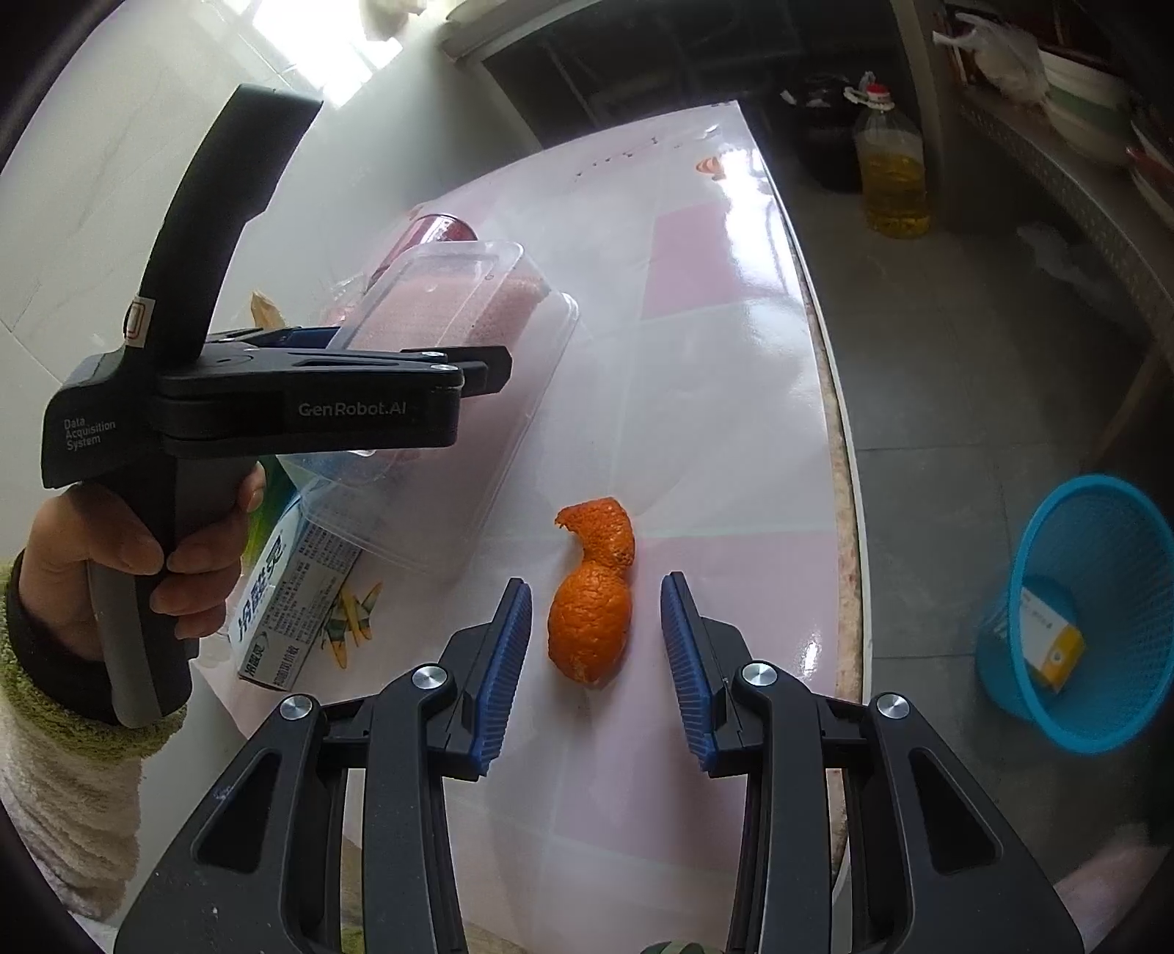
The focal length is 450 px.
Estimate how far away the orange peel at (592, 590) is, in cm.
13.4
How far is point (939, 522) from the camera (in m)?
0.46
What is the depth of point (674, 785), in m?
0.10
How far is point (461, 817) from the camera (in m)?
0.12
